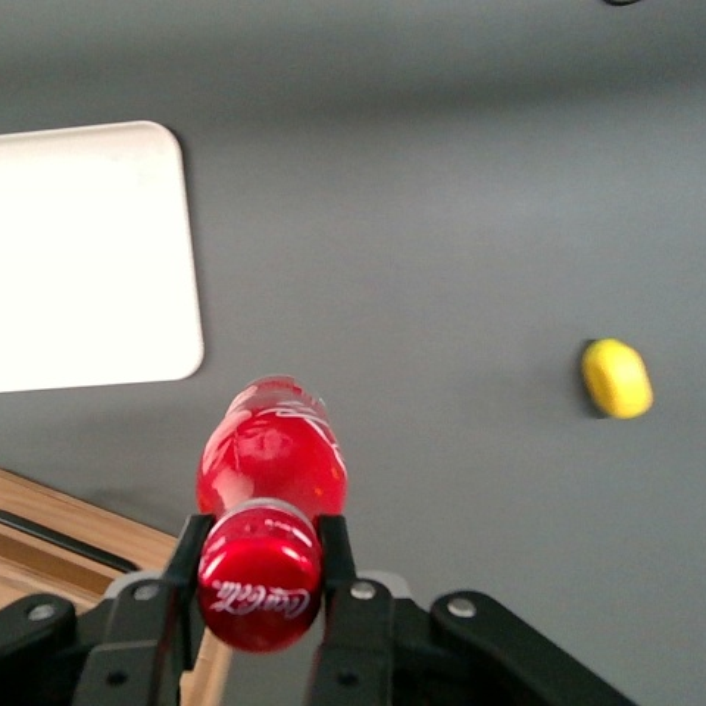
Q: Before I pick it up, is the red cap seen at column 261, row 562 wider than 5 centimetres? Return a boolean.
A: false
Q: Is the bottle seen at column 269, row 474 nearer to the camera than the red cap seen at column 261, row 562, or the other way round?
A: the red cap
